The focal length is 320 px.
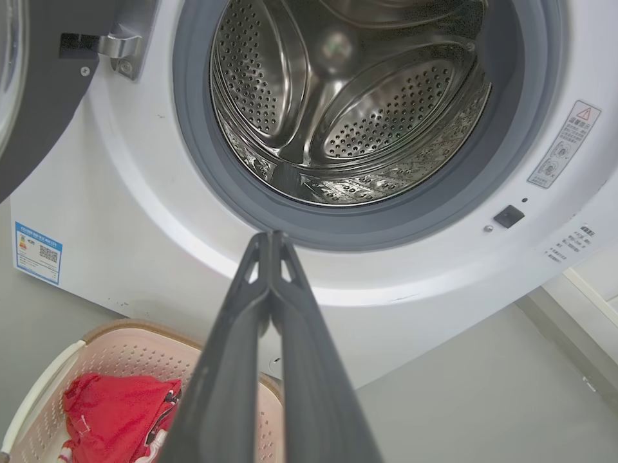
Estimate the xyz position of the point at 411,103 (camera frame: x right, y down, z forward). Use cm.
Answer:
(20.6, -26.2, 67.1)

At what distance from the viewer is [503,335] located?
3.973ft

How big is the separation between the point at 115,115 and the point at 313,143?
475mm

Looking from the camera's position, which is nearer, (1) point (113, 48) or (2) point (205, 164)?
(1) point (113, 48)

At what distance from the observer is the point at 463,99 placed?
651 millimetres

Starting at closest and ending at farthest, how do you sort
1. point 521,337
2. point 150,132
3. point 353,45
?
point 150,132, point 353,45, point 521,337

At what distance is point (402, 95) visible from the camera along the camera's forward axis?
66.0cm

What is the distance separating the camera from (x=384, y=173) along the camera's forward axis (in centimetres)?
72.0

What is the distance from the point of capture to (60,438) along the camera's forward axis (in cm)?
36.0

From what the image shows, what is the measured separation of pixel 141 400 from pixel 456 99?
0.753m

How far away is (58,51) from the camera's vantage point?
0.200 metres

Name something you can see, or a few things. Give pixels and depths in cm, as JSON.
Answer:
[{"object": "drum", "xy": [356, 108], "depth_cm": 67.6}]

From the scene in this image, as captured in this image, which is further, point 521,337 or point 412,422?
point 521,337

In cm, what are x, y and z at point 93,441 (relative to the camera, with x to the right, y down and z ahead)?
(-24.7, 24.3, 34.2)

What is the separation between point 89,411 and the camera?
360 mm

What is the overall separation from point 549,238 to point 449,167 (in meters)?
0.124

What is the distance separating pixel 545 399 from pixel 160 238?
1275 millimetres

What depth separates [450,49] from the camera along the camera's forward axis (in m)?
0.609
